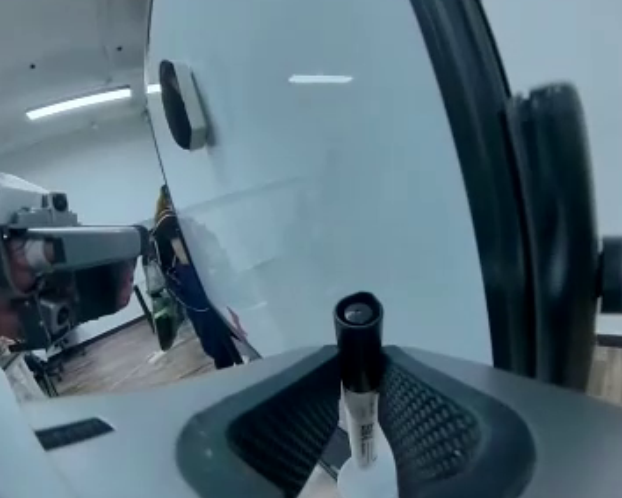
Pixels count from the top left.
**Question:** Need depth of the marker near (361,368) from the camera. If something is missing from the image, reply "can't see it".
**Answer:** 10.3 cm

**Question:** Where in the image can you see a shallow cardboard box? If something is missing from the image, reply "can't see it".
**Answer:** can't see it

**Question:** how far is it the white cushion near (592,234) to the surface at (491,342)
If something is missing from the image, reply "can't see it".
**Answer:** can't see it

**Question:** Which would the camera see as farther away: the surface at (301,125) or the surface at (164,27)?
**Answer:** the surface at (164,27)

